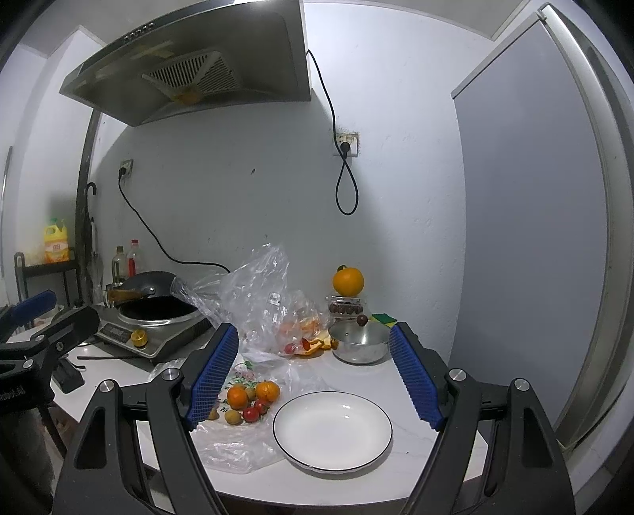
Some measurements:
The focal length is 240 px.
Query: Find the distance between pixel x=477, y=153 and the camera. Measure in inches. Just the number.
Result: 20
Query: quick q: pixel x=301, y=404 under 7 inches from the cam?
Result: no
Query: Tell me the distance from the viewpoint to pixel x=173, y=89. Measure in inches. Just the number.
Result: 24
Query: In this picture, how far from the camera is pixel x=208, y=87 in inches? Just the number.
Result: 27
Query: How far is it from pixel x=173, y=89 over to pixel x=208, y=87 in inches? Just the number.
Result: 5
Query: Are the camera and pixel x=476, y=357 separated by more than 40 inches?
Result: no
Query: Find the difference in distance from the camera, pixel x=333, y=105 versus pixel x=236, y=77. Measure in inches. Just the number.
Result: 5
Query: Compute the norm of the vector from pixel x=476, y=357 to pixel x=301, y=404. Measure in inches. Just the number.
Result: 19
